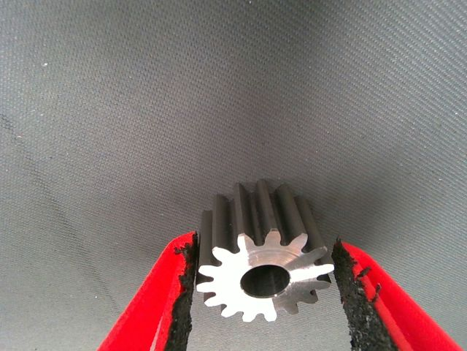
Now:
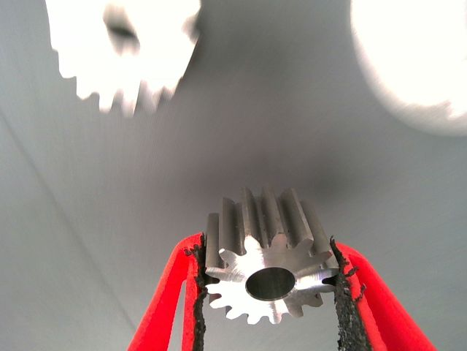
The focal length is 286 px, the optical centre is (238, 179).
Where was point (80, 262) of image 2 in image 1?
[64, 234]
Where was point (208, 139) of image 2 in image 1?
[356, 23]
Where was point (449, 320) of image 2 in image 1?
out of view
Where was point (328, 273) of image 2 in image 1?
on the gripper
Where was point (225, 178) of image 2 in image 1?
[356, 113]
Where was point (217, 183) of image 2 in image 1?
[340, 120]
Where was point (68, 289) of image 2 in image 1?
[41, 275]
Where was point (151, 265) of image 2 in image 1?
hidden
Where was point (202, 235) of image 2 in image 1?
on the gripper
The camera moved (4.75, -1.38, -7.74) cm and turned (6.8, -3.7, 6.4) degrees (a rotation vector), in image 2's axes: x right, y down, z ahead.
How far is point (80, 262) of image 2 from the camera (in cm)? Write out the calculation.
In image 1: (64, 234)
Lens distortion: small
Without the rotation = (64, 234) rotated by (-6.8, 3.7, -6.4) degrees = (92, 286)
Shift in y = 286 - 262 = 24 px
Pixels from centre = 286 - 179 = 107 px
Depth = (focal length × move down - pixels from centre × move ahead) / shift = (286 × (-1.38) - 107 × (-7.74)) / 24 = (-394.68 - (-828.18)) / 24 = 433.5 / 24 = 18.1 cm
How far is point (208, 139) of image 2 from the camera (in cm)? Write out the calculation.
In image 1: (356, 23)
Lens distortion: small
Without the rotation = (356, 23) rotated by (-6.8, 3.7, -6.4) degrees = (355, 49)
Shift in x = 355 - 208 = 147 px
Pixels from centre = 355 - 238 = 117 px
Depth = (focal length × move right - pixels from centre × move ahead) / shift = (286 × 4.75 - 117 × (-7.74)) / 147 = (1358.5 - (-905.58)) / 147 = 2264.08 / 147 = 15.4 cm
